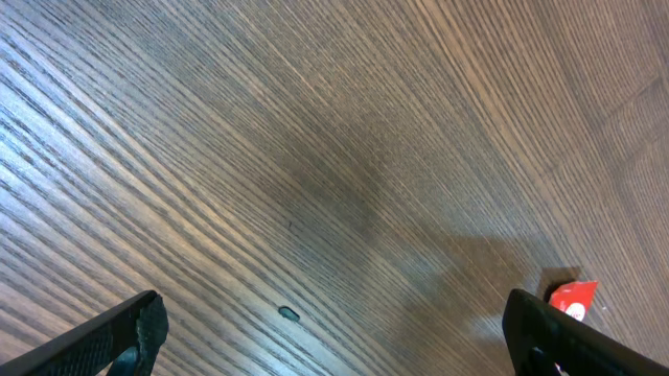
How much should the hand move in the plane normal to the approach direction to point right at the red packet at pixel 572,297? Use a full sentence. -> In gripper coordinates, pointing the fingers straight at the red packet at pixel 572,297 calls for a shift of 16 centimeters to the right and 9 centimeters down.
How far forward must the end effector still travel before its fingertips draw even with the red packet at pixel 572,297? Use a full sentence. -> The forward offset of the red packet at pixel 572,297 from the gripper's fingertips along the gripper's axis is 10 centimeters.
